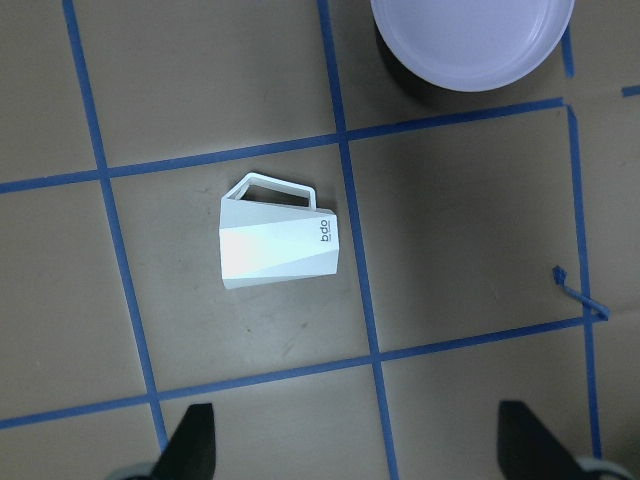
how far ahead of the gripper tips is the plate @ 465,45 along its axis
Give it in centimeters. Approx. 32.2 cm.
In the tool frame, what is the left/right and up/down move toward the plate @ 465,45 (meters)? The sideways and vertical offset from the gripper's axis to the plate @ 465,45 is 0.129 m right and 0.220 m up.
